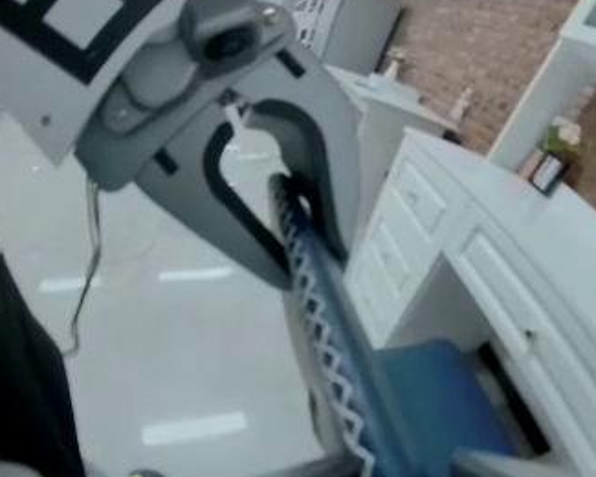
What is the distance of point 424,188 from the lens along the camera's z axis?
707mm

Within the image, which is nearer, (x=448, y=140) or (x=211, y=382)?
(x=211, y=382)

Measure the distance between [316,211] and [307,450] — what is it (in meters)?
0.831

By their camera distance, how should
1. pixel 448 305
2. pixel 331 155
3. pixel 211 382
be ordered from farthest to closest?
pixel 211 382, pixel 448 305, pixel 331 155

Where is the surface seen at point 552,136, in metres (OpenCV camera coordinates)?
(0.879, -0.464, 0.749)

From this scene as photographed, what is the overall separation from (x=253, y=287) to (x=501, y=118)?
57.15 inches

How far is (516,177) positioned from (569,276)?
692mm

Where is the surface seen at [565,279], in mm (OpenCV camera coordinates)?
(440, 42, 313)

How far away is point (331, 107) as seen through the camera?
0.140m

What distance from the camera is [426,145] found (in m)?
0.740

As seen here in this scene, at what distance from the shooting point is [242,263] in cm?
15.1

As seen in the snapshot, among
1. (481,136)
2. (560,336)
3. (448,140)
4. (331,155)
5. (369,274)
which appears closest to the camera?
(331,155)

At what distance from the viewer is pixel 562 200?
72.6cm

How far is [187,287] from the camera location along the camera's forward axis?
3.881ft

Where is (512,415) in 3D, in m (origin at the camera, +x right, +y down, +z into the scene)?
(0.897, 0.756, 0.764)

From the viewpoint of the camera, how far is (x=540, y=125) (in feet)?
2.581

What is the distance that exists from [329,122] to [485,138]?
1.534 metres

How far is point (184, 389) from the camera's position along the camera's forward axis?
2.757 ft

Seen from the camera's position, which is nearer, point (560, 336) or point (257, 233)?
point (257, 233)

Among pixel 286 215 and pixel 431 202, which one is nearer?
pixel 286 215

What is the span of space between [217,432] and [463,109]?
1912 mm

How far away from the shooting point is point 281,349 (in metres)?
0.986

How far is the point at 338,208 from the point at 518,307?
44.3cm
